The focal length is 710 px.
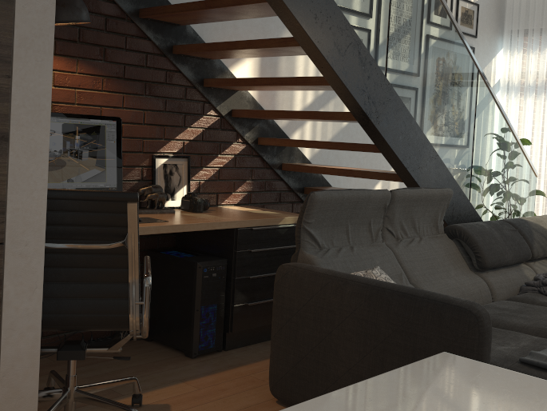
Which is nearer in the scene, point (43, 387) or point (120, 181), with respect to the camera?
point (43, 387)

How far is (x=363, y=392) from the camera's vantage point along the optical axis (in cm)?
108

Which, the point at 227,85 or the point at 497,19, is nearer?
the point at 227,85

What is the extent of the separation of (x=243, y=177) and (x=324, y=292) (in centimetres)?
187

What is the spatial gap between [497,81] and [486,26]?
1.99ft

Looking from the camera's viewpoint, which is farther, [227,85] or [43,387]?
[227,85]

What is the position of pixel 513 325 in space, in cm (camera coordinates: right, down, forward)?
(114, 57, 335)

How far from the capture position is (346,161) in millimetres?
5572

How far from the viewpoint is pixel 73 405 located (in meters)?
2.93

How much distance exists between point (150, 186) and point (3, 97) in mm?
1923

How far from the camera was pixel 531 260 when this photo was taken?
4643 millimetres

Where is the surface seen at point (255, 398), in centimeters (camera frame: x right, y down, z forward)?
(-8, 90, 338)

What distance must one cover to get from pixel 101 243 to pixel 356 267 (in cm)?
128

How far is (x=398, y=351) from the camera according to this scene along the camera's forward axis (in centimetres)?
280

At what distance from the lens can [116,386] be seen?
310 centimetres

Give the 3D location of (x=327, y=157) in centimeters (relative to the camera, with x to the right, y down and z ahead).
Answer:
(41, -37, 540)

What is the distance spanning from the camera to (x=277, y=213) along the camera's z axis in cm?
443

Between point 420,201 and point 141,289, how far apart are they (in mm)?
1731

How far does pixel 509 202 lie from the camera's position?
16.9ft

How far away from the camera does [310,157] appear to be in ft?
17.3

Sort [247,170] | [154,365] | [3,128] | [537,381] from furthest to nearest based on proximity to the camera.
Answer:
[247,170] → [154,365] → [3,128] → [537,381]

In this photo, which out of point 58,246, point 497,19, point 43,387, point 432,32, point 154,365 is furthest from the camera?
point 497,19

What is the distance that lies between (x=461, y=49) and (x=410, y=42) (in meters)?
0.59
